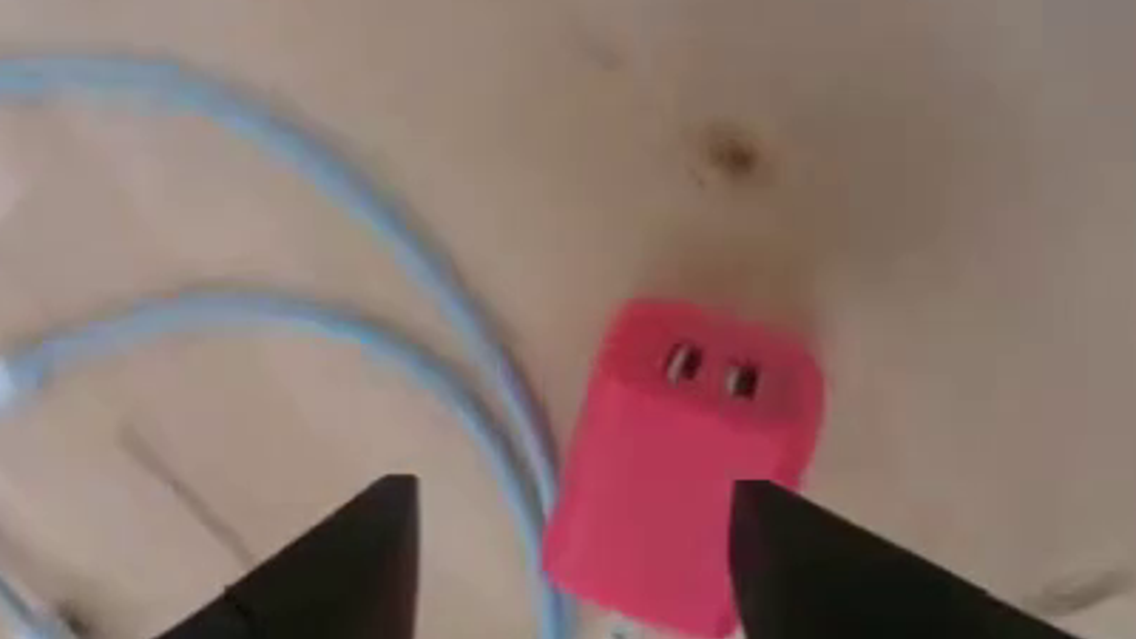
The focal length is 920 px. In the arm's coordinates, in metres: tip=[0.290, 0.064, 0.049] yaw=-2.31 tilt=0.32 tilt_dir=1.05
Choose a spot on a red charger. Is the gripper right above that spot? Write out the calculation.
Red charger: at (702, 413)
Spot straight below the gripper: (632, 421)
Gap right in the image: about 0.010 m
Gap up in the image: about 0.002 m
Image right, in the arm's axes = (cos(yaw), sin(yaw)) = (cos(-2.31), sin(-2.31)) = (-0.674, -0.739)
Image up, in the arm's axes = (-sin(yaw), cos(yaw)) = (0.739, -0.674)
Move = gap right * image right + gap up * image up = 0.010 * (-0.674, -0.739) + 0.002 * (0.739, -0.674) = (-0.005, -0.009) m
Goal = tip + move = (0.290, 0.064) + (-0.005, -0.009) = (0.285, 0.055) m
Distance to move = sqrt((-0.005)^2 + (-0.009)^2) = 0.010 m
Lined up (within 0.02 m)? 0.010 < 0.02, so yes
